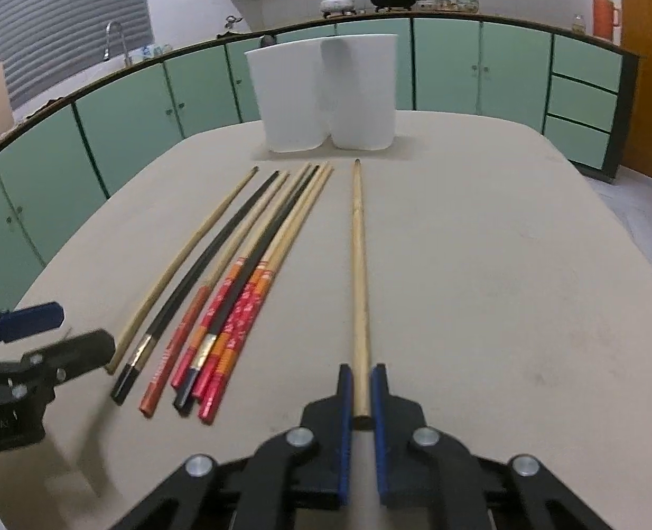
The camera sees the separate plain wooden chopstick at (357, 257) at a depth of 18.5 cm.
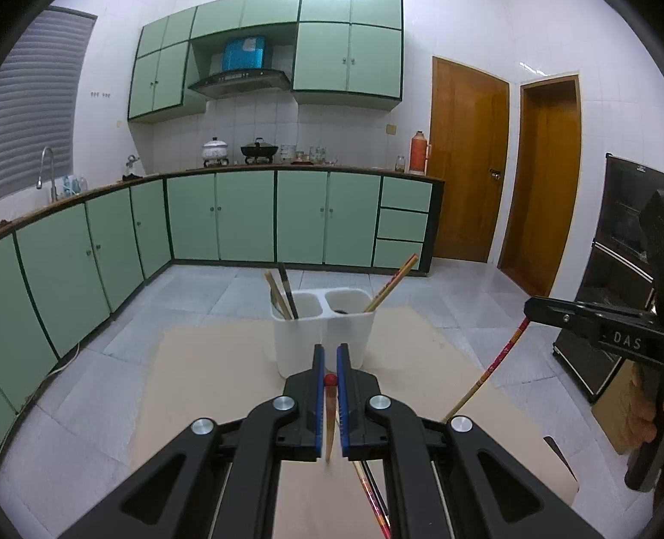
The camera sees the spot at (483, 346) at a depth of 123.0 cm.
